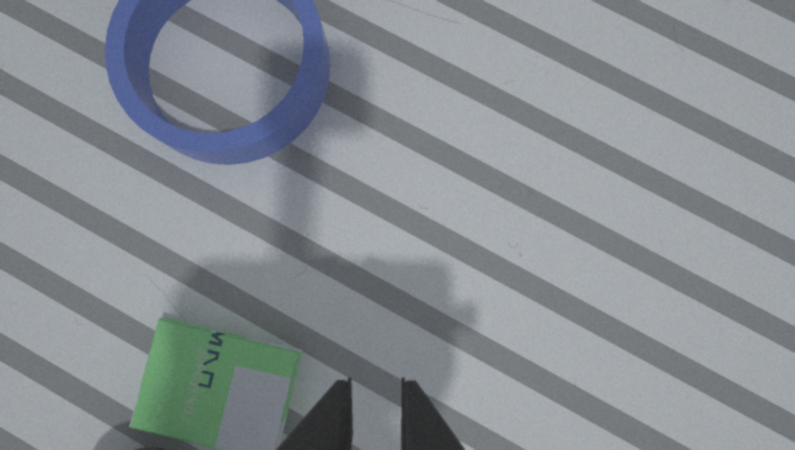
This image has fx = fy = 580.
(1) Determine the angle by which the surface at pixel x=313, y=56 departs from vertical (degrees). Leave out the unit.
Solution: 90
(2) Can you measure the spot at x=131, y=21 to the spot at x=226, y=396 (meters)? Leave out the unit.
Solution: 0.164
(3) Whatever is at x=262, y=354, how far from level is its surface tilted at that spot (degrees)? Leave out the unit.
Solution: 0
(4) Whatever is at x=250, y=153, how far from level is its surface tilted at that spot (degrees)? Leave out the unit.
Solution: 90
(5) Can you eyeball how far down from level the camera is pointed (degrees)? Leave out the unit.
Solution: 83
